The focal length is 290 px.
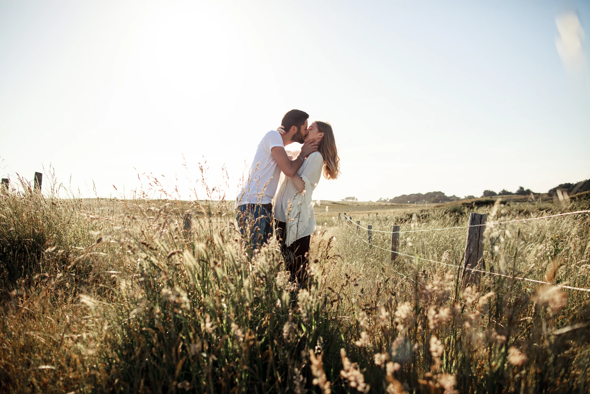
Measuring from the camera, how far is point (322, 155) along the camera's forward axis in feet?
11.1

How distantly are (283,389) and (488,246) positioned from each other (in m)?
4.01

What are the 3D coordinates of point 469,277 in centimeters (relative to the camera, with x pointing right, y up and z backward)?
(207, -95, -346)

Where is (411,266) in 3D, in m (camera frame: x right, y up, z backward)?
(0.82, -0.49, -2.05)

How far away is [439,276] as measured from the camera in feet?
5.78

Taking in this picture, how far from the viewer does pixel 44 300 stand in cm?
264

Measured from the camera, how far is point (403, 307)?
1545 millimetres

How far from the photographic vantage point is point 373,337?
215 centimetres

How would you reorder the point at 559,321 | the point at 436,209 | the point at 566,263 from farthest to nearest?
1. the point at 436,209
2. the point at 566,263
3. the point at 559,321

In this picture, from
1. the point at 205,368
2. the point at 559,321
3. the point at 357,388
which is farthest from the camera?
the point at 559,321

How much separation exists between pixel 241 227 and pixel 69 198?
5224mm

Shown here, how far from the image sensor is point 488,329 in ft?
6.23

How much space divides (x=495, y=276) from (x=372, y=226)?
307 inches

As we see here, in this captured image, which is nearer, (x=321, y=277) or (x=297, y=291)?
(x=321, y=277)

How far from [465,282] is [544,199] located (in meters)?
13.9

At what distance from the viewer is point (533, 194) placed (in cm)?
363

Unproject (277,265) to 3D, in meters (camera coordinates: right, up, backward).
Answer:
(-0.11, -0.46, -1.95)

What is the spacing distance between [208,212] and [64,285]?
271cm

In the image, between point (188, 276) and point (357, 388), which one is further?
point (188, 276)

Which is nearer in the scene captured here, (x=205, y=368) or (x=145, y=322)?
(x=205, y=368)

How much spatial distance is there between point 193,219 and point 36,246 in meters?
3.82

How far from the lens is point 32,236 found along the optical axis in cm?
435

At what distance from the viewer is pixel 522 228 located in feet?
19.9
